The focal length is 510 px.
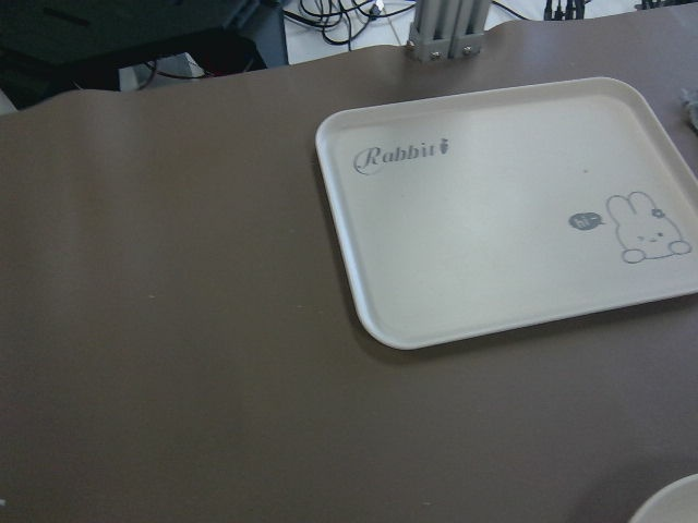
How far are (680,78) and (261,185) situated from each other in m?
0.42

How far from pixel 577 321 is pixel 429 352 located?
114 mm

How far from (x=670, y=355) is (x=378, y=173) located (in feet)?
0.85

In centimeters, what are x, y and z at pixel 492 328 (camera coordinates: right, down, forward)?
(10.2, 4.6, 36.1)

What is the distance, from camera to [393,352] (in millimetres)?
358

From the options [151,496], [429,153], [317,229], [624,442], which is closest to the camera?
[151,496]

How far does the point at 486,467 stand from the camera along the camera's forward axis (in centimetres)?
32.5

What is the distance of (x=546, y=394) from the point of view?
347 mm

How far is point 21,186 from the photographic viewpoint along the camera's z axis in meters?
0.41

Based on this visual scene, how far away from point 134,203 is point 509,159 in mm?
317

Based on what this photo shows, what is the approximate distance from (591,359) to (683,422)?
0.07m

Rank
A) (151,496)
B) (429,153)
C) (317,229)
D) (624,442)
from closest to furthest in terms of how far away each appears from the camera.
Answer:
(151,496) → (624,442) → (317,229) → (429,153)

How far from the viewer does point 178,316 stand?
0.37m

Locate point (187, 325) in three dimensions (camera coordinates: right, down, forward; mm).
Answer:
(-116, 44, 363)

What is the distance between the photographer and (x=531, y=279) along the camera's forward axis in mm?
387

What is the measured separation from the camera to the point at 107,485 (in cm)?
31.4

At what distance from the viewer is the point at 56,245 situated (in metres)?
0.39

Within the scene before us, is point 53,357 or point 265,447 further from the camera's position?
point 53,357

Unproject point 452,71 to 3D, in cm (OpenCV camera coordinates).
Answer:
(9.9, -18.6, 48.9)

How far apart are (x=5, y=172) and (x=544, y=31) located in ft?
1.71

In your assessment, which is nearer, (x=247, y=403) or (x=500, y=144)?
(x=247, y=403)

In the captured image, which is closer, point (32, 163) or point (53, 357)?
point (53, 357)

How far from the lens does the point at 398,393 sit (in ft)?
1.13
